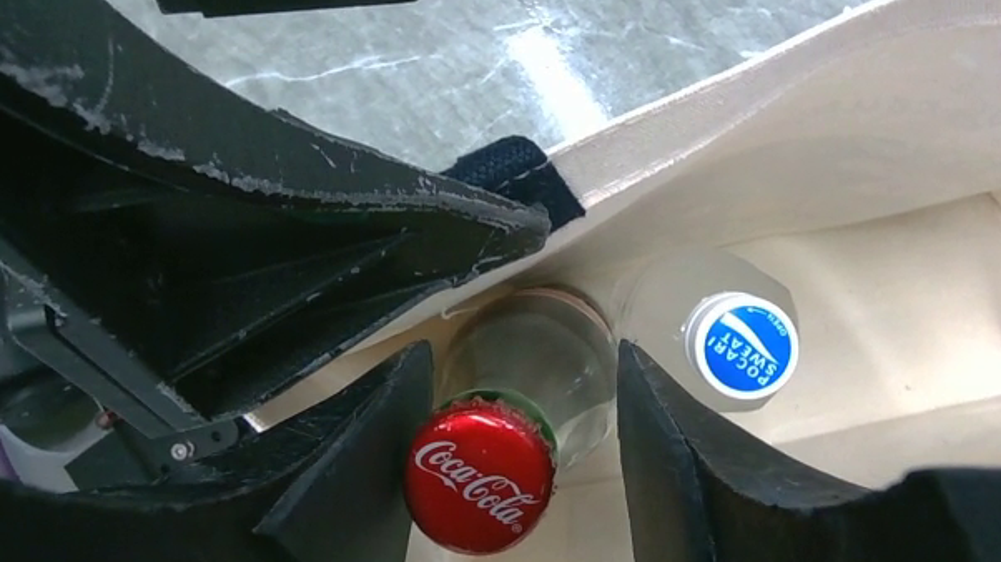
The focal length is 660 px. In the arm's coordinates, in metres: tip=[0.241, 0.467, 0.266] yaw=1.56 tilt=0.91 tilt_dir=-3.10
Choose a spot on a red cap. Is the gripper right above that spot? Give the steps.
Red cap: pixel (483, 461)
Where the gripper would land: (570, 318)
Error right in the picture: about -0.003 m
Error up in the picture: about -0.014 m
Picture right, in the arm's axes = (cos(yaw), sin(yaw)) = (cos(1.56), sin(1.56)) = (0.011, 1.000)
Picture up, in the arm's axes = (-sin(yaw), cos(yaw)) = (-1.000, 0.011)
Move = error right * picture right + error up * picture up = -0.003 * (0.011, 1.000) + (-0.014) * (-1.000, 0.011) = (0.014, -0.003) m
Target = tip + move = (0.241, 0.467) + (0.014, -0.003) = (0.255, 0.464) m
Length of the move = sqrt(0.014^2 + (-0.003)^2) = 0.014 m
Lined up (within 0.02 m)? 0.014 < 0.02, so yes
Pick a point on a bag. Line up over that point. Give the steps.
Bag: pixel (877, 162)
Where the gripper would land: (570, 318)
Error right in the picture: about 0.126 m
Error up in the picture: about 0.066 m
Picture right, in the arm's axes = (cos(yaw), sin(yaw)) = (cos(1.56), sin(1.56)) = (0.011, 1.000)
Picture up, in the arm's axes = (-sin(yaw), cos(yaw)) = (-1.000, 0.011)
Move = error right * picture right + error up * picture up = 0.126 * (0.011, 1.000) + 0.066 * (-1.000, 0.011) = (-0.065, 0.127) m
Target = tip + move = (0.241, 0.467) + (-0.065, 0.127) = (0.176, 0.594) m
Length of the move = sqrt((-0.065)^2 + 0.127^2) = 0.143 m
Lined up before moving (within 0.02 m)? 0.143 >= 0.02, so no
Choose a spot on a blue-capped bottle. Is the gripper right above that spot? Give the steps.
Blue-capped bottle: pixel (710, 316)
Where the gripper would land: (570, 318)
Error right in the picture: about 0.049 m
Error up in the picture: about 0.008 m
Picture right, in the arm's axes = (cos(yaw), sin(yaw)) = (cos(1.56), sin(1.56)) = (0.011, 1.000)
Picture up, in the arm's axes = (-sin(yaw), cos(yaw)) = (-1.000, 0.011)
Move = error right * picture right + error up * picture up = 0.049 * (0.011, 1.000) + 0.008 * (-1.000, 0.011) = (-0.007, 0.049) m
Target = tip + move = (0.241, 0.467) + (-0.007, 0.049) = (0.234, 0.516) m
Length of the move = sqrt((-0.007)^2 + 0.049^2) = 0.049 m
Lined up (within 0.02 m)? 0.049 >= 0.02, so no
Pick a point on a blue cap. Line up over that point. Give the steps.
Blue cap: pixel (740, 338)
Where the gripper would land: (570, 318)
Error right in the picture: about 0.057 m
Error up in the picture: about 0.002 m
Picture right, in the arm's axes = (cos(yaw), sin(yaw)) = (cos(1.56), sin(1.56)) = (0.011, 1.000)
Picture up, in the arm's axes = (-sin(yaw), cos(yaw)) = (-1.000, 0.011)
Move = error right * picture right + error up * picture up = 0.057 * (0.011, 1.000) + 0.002 * (-1.000, 0.011) = (-0.001, 0.057) m
Target = tip + move = (0.241, 0.467) + (-0.001, 0.057) = (0.240, 0.524) m
Length of the move = sqrt((-0.001)^2 + 0.057^2) = 0.057 m
Lined up before moving (within 0.02 m)? 0.057 >= 0.02, so no
